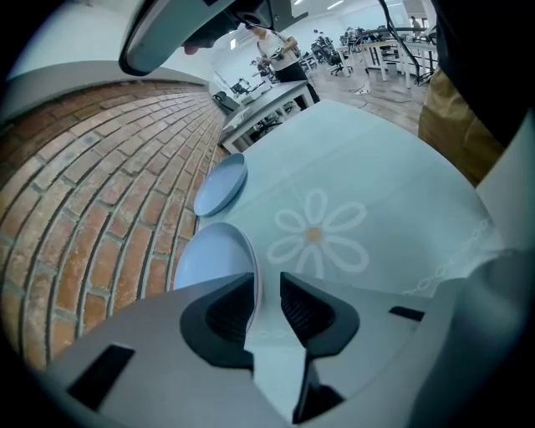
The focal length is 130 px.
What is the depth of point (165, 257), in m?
0.28
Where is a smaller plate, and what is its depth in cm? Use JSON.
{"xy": [221, 185], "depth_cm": 44.3}
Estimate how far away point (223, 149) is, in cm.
98.0
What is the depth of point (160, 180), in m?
0.37
